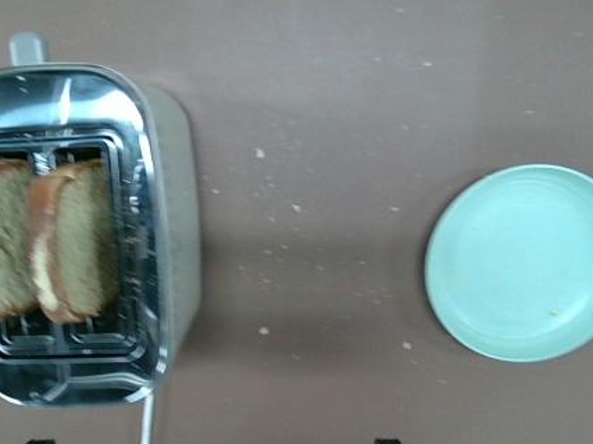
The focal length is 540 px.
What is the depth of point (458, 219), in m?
0.53
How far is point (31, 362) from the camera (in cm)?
39.2
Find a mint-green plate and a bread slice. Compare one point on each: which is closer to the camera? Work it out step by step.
Mint-green plate: pixel (532, 249), depth ~ 53.7 cm
Bread slice: pixel (70, 200), depth ~ 34.5 cm
Depths: 34.5 < 53.7
Closer to the camera: bread slice
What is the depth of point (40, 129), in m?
0.36
